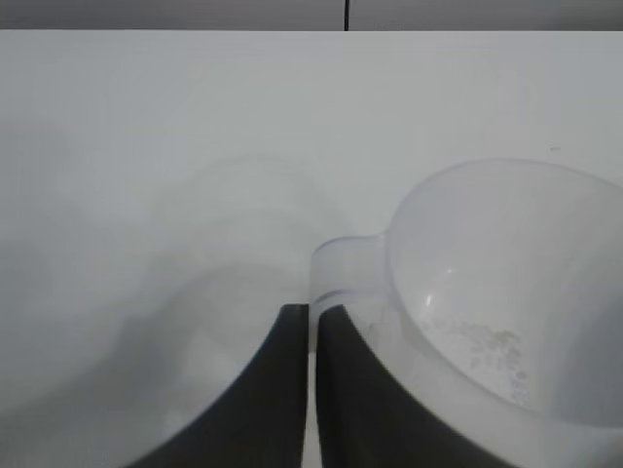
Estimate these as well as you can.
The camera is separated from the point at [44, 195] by 28.5 centimeters.
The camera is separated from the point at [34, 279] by 25.6 centimeters.
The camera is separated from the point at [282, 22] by 40.8 centimeters.
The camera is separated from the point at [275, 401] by 7.8 centimeters.
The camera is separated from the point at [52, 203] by 28.1 centimeters.
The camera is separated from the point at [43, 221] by 27.5 centimeters.
